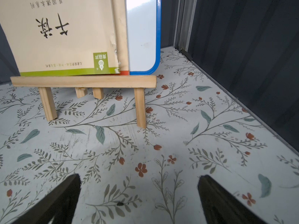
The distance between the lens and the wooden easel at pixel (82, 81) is 16.0 cm.
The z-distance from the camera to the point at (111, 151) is 19.2 cm.
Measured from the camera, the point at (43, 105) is 20.7 cm away.
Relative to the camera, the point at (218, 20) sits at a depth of 31.3 cm.
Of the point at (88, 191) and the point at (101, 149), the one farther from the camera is the point at (101, 149).
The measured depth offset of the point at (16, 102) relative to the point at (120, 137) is 5.5 cm.
